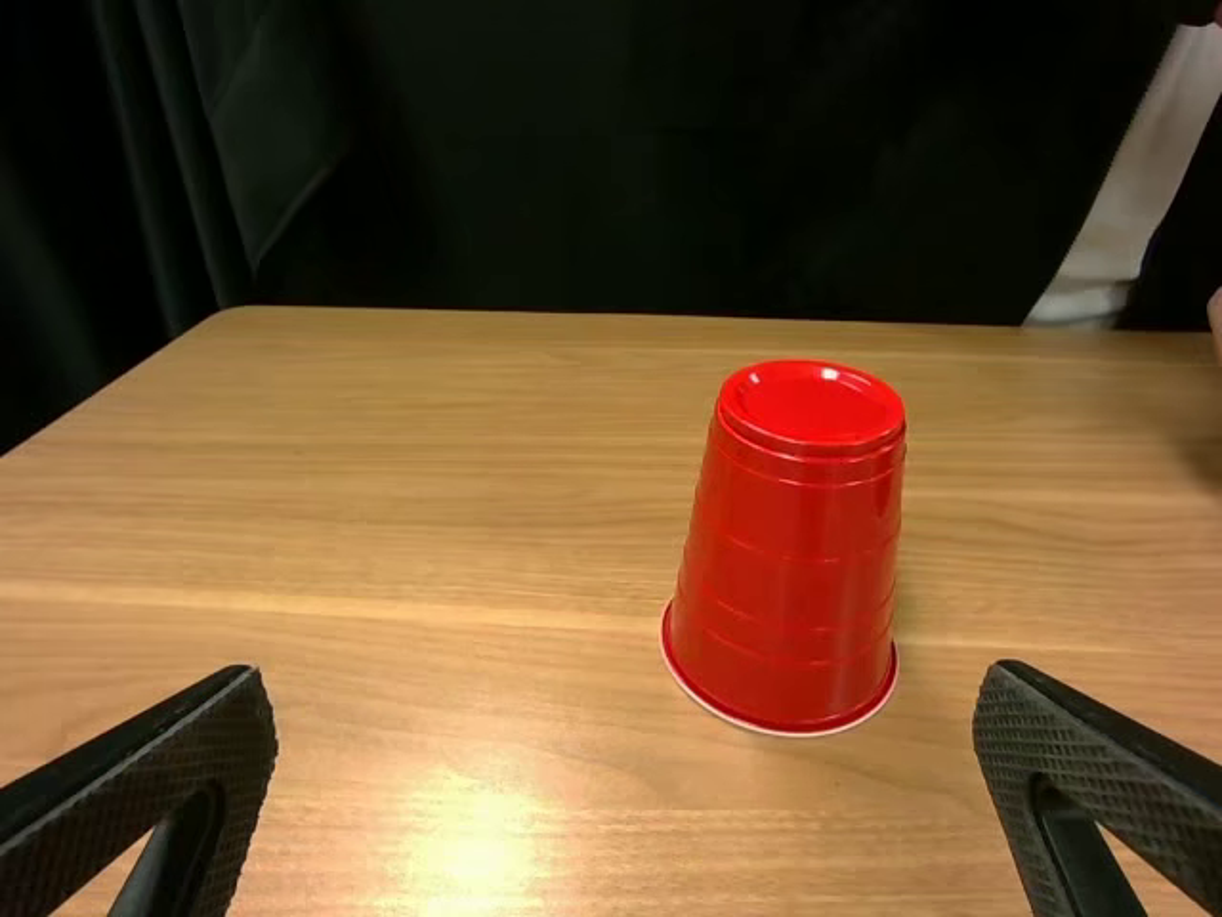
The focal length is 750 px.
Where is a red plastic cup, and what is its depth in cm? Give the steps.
Location: (778, 644)
Endpoints: (776, 732), (789, 362)
Size in pixels = √((789 − 776)² + (732 − 362)²) = 370 px
Actual size ≈ 13.4 cm
Depth = focal length × actual size ÷ size in pixels = 750 × 13.4 ÷ 370 = 27.2 cm
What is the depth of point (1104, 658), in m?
0.30
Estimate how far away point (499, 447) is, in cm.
44.3
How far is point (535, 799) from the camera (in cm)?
24.9
